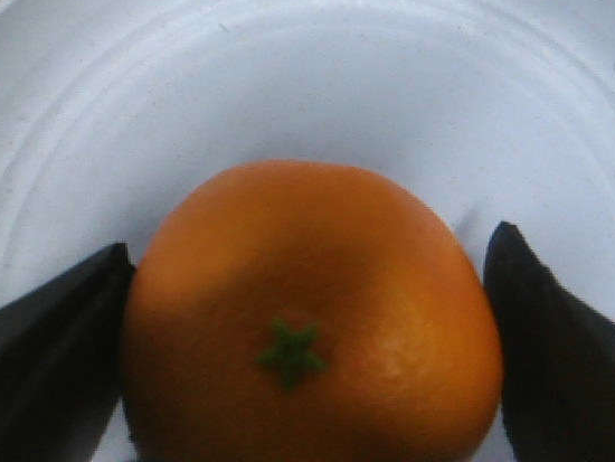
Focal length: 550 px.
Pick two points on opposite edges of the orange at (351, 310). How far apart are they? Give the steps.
Actual size ≈ 6.2 cm
Edges: (126, 310), (490, 310)
Apparent size = 490 - 126 = 364 px
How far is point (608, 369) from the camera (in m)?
0.07
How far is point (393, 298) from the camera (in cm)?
8.5
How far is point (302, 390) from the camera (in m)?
0.08
